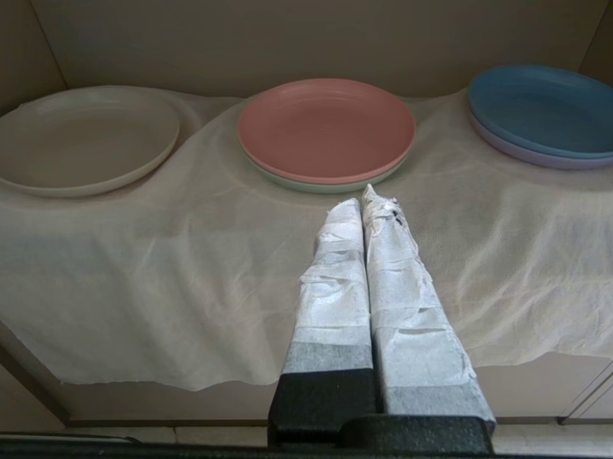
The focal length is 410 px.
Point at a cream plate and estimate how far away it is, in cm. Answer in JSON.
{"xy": [80, 138], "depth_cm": 47.3}
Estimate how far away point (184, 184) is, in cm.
42.3
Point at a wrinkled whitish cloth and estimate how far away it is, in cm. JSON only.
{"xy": [186, 268], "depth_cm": 40.8}
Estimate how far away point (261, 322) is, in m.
0.453
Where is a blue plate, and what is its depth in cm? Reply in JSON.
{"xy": [556, 108], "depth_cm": 52.1}
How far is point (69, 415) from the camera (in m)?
0.665
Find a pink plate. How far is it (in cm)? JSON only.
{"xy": [327, 127], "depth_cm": 48.7}
